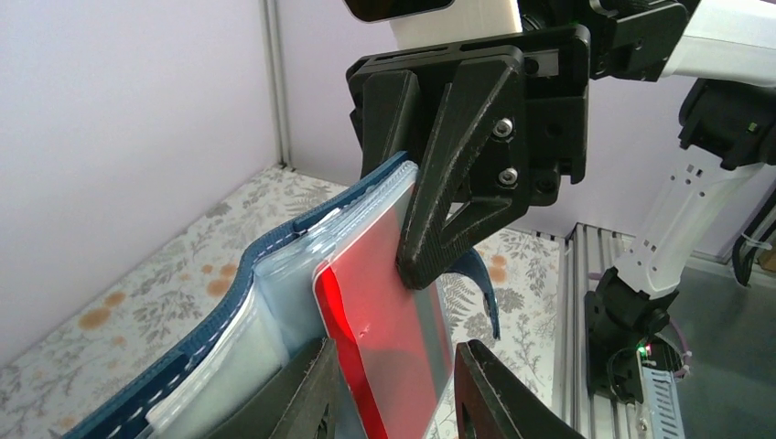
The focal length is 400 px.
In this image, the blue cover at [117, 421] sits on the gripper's left.
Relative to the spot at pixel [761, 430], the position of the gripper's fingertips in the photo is higher.
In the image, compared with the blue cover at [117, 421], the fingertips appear higher.
